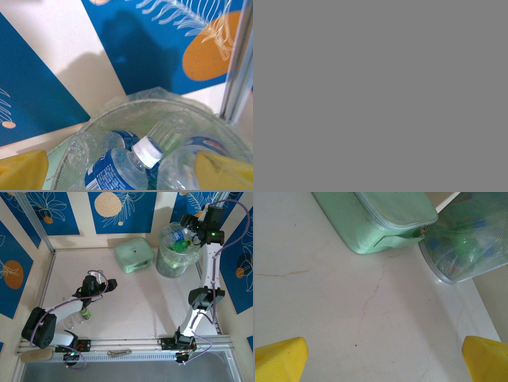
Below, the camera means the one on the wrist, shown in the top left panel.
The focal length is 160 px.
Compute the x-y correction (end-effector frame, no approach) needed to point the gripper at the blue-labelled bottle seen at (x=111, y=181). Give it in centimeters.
left 0.9 centimeters and down 7.6 centimeters
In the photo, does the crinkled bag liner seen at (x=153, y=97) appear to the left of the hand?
no
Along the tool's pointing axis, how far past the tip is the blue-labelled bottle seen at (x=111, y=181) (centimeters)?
4.2 centimeters
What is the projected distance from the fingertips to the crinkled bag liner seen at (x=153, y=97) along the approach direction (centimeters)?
17.2 centimeters
